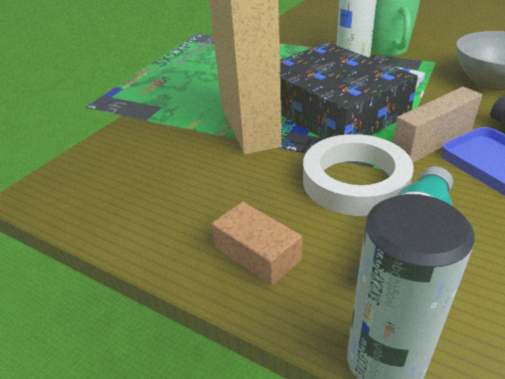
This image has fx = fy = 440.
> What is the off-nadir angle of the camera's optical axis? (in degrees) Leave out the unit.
52
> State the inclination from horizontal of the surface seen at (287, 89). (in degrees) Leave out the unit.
90
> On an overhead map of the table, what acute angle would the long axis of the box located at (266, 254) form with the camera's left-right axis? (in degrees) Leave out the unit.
44
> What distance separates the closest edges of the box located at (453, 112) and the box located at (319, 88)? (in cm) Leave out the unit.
4.2
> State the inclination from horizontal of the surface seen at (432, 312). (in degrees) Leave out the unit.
90
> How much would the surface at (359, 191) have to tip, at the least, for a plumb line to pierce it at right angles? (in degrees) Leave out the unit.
2
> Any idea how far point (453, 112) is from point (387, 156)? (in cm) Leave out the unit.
9.3
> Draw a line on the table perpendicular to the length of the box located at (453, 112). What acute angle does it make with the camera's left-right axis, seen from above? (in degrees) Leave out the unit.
58
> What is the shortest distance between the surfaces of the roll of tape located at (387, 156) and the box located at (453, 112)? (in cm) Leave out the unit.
1.0
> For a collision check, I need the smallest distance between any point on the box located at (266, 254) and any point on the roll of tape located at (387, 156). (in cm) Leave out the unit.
6.9
